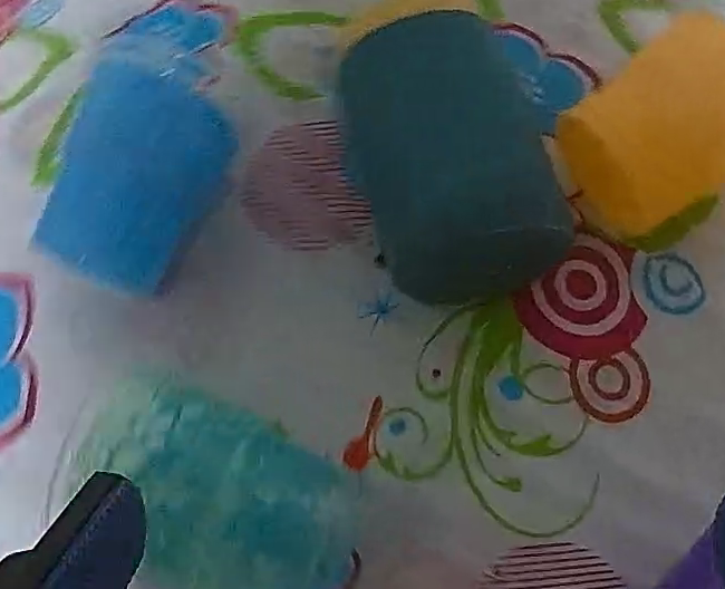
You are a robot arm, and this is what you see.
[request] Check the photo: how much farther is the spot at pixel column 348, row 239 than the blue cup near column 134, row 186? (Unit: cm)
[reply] 3.8
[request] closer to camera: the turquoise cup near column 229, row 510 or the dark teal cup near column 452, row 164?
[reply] turquoise cup
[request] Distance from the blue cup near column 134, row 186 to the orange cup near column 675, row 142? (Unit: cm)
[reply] 18.7
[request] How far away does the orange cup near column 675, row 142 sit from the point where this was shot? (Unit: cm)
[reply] 21.1
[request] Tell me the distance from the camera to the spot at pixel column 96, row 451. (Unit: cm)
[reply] 16.9
